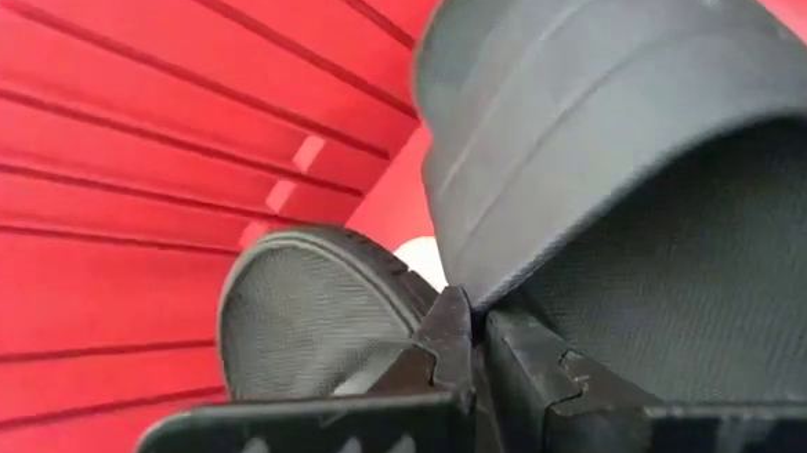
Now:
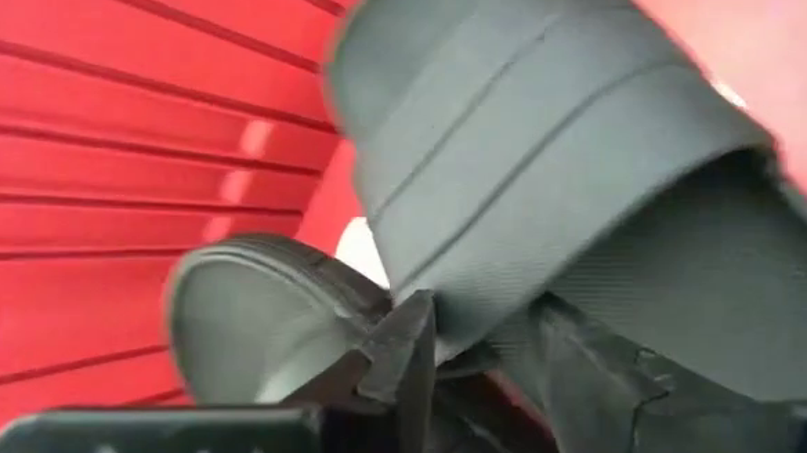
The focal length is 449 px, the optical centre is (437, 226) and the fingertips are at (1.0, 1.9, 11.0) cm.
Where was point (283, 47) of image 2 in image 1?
[352, 70]
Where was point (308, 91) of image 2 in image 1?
[366, 114]
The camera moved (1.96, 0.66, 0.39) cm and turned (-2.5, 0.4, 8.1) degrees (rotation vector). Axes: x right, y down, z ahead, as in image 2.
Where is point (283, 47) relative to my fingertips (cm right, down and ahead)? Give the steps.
In image 1: (352, 70)
Lens distortion: small
With the camera's turn undone = (352, 70) rotated by (2.5, -0.4, -8.1) degrees = (324, 62)
Parallax in x = 324 − 283 = 41 px
Pixels from centre = 324 − 437 = -113 px
Depth = (focal length × move right − pixels from centre × move ahead) ÷ parallax = (449 × 1.96 − (-113) × 0.39) ÷ 41 = (880.04 − (-44.07)) ÷ 41 = 924.11 ÷ 41 = 22.5 cm
Right of the camera = (x − centre x) × depth ÷ focal length = (283 − 437) × 22.5 ÷ 449 = -7.7 cm
Down from the camera = (y − centre y) × depth ÷ focal length = (47 − 226) × 22.5 ÷ 449 = -9.0 cm
Offset = (right, down, depth) − fingertips = (-7.7, -9.0, 22.5) − (1.0, 1.9, 11.0) = (-8.7, -10.9, 11.5) cm
Would the fingertips close on that exact spot? no
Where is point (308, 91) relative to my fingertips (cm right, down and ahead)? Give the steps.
In image 1: (366, 114)
Lens distortion: small
With the camera's turn undone = (366, 114) rotated by (2.5, -0.4, -8.1) degrees = (345, 104)
Parallax in x = 345 − 308 = 37 px
Pixels from centre = 345 − 437 = -92 px
Depth = (focal length × move right − pixels from centre × move ahead) ÷ parallax = (449 × 1.96 − (-92) × 0.39) ÷ 37 = (880.04 − (-35.88)) ÷ 37 = 915.92 ÷ 37 = 24.8 cm
Right of the camera = (x − centre x) × depth ÷ focal length = (308 − 437) × 24.8 ÷ 449 = -7.1 cm
Down from the camera = (y − centre y) × depth ÷ focal length = (91 − 226) × 24.8 ÷ 449 = -7.5 cm
Offset = (right, down, depth) − fingertips = (-7.1, -7.5, 24.8) − (1.0, 1.9, 11.0) = (-8.1, -9.4, 13.8) cm
Would the fingertips close on that exact spot? no
